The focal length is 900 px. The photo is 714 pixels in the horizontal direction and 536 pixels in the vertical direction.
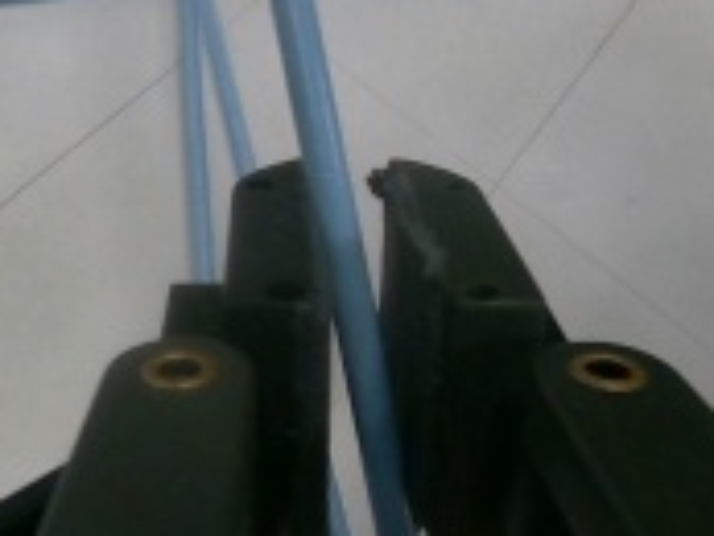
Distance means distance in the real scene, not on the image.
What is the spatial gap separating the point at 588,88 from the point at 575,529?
0.260 metres

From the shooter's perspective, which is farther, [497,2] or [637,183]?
[497,2]

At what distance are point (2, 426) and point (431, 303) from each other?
12.5 centimetres

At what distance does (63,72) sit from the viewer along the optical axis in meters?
0.234

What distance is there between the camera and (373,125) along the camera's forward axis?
10.46 inches

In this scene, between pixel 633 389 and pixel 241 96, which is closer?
pixel 633 389

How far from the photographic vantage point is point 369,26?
11.31 inches

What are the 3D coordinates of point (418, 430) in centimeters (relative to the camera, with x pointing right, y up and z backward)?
(0.6, -1.7, -9.2)

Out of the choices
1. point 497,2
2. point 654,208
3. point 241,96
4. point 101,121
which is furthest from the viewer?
point 497,2

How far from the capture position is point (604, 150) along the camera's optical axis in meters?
0.297

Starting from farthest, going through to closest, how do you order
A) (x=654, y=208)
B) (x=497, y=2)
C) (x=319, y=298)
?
(x=497, y=2) → (x=654, y=208) → (x=319, y=298)

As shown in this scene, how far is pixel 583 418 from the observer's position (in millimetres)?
75

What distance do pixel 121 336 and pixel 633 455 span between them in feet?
0.494

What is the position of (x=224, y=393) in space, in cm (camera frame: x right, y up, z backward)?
(-1.1, -1.1, -7.5)

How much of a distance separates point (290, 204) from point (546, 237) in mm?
173

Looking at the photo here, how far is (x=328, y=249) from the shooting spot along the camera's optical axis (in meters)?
0.100

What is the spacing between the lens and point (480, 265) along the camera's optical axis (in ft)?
0.303

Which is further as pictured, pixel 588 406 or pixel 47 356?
pixel 47 356

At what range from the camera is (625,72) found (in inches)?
12.69

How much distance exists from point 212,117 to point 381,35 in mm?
71

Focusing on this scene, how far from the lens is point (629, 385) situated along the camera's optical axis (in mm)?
79

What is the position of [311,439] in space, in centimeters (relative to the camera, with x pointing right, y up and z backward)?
(-0.5, -1.7, -8.7)

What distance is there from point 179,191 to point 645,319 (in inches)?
5.44
